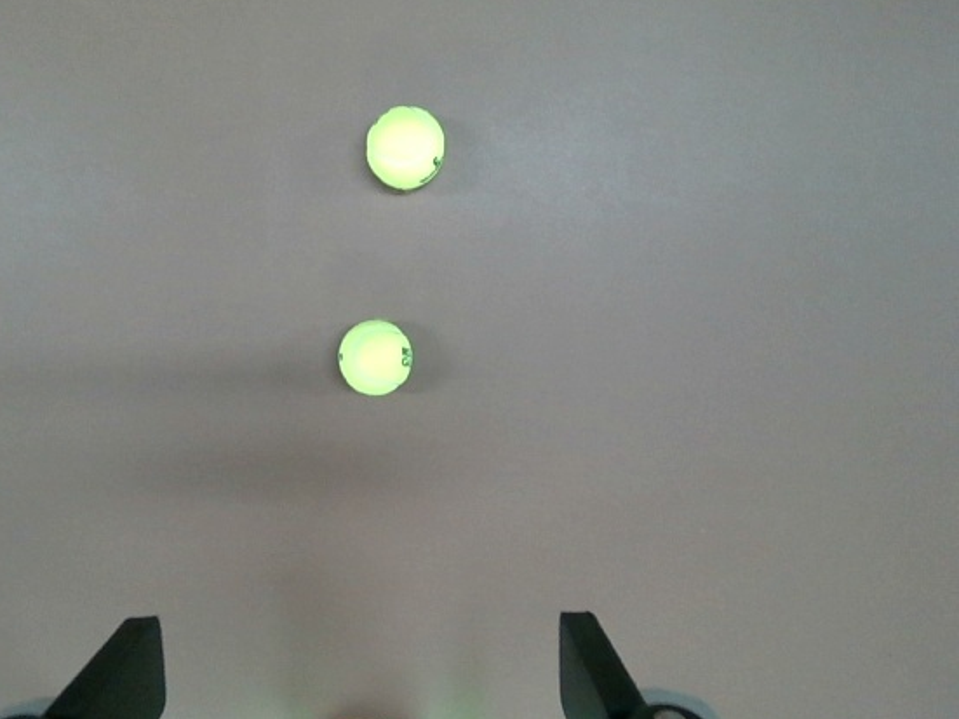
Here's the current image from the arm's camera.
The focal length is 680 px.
width of the ball located at [408, 138] in scene: 6.3 cm.
